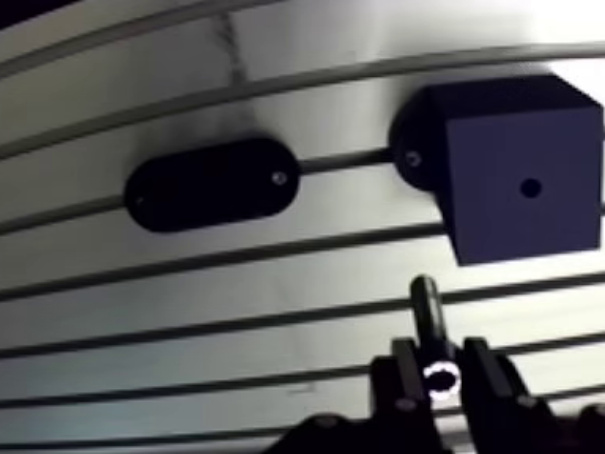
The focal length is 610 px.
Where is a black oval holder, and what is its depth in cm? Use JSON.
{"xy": [210, 182], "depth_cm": 32.6}
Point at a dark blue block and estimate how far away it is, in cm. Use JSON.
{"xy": [519, 158], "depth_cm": 25.7}
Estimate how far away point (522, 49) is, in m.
0.30
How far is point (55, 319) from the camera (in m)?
0.40
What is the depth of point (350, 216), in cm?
35.2
